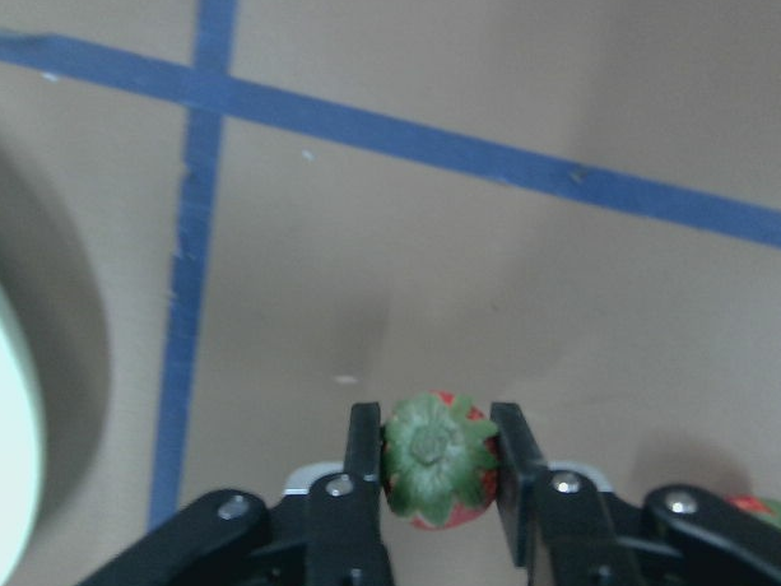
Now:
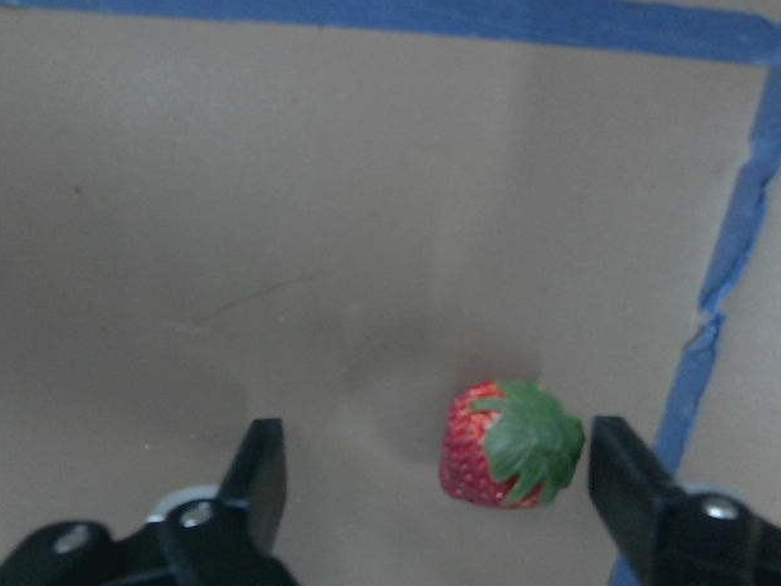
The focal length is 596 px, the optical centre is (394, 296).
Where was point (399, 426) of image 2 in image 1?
hidden
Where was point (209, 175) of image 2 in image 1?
[590, 313]
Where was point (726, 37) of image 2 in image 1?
out of view
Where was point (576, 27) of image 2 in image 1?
out of view
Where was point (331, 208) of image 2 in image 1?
[666, 349]
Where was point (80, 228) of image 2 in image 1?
[486, 334]
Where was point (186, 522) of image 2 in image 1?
on the gripper
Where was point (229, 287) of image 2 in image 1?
[573, 391]
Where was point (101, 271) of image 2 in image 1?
[487, 365]
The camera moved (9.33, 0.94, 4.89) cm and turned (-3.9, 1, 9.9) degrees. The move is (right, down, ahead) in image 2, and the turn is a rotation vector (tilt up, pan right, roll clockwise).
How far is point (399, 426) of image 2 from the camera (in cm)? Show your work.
In image 1: hidden, so can't triangulate
Depth by eye: about 15.5 cm
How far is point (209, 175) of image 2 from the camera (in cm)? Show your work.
In image 1: (590, 313)
Lens distortion: small
Corrected for the turn = (590, 313) rotated by (3.9, -1, -9.9) degrees = (576, 240)
Shift in x = 576 - 209 = 367 px
Pixels from centre = 576 - 394 = 182 px
Depth = (focal length * move right - pixels from centre * move ahead) / shift = (596 * 9.33 - 182 * 4.89) / 367 = (5560.68 - 889.98) / 367 = 4670.7 / 367 = 12.7 cm
